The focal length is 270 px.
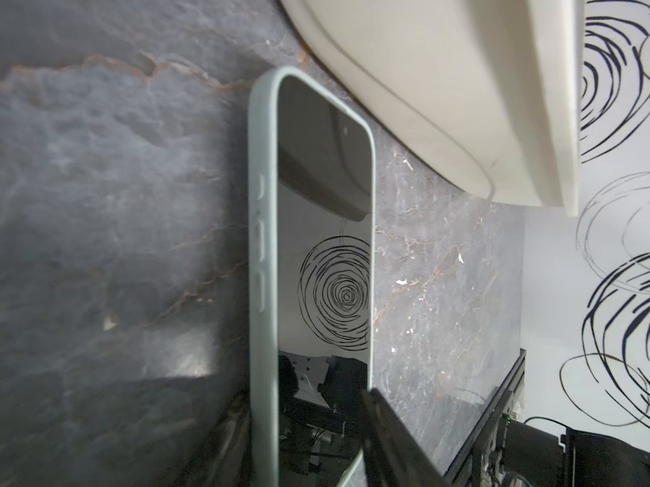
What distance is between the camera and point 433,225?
0.738 ft

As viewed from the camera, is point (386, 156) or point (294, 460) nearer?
point (294, 460)

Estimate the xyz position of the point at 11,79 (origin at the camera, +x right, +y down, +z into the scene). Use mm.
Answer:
(-64, -32, 52)

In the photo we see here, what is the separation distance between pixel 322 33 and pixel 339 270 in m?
0.085

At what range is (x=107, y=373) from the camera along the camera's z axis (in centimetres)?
6.4

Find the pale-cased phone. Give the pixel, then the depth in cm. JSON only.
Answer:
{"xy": [324, 274], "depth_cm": 11.4}

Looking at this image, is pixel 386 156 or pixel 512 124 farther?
pixel 386 156

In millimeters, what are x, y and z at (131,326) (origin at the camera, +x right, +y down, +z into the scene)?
(-51, 20, 68)

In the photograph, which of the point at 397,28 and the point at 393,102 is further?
the point at 393,102

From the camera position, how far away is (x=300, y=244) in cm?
10.4

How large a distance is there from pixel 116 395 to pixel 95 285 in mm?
28

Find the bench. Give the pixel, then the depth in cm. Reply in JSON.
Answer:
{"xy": [45, 211], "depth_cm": 5.6}

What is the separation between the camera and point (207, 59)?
8.3 cm

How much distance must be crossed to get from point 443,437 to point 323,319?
22.1cm

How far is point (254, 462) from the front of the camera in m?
0.085

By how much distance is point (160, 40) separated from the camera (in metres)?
0.072

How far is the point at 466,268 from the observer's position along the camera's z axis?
0.974 feet

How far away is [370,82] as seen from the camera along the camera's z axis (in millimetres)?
115

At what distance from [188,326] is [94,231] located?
0.035 m
